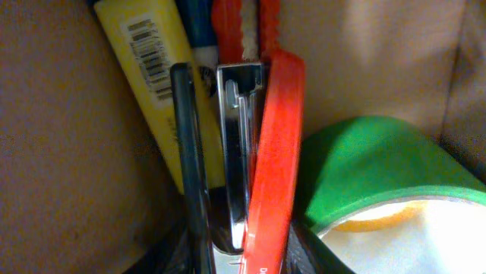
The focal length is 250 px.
**Question:** Give me the side offset to the tape @ <373, 166>, measured from the fingertips.
[A] left 4.9 cm [B] right 4.9 cm
**Answer:** [B]

**Question:** How much further along its pointing direction must the tool tip go to reach the level of the tape @ <373, 166>? Report lengths in cm.
**Answer:** 0.5 cm

**Question:** My camera shows the tape @ <373, 166>; should I move up or down in this frame to point straight at it?
[A] down [B] up
**Answer:** [B]

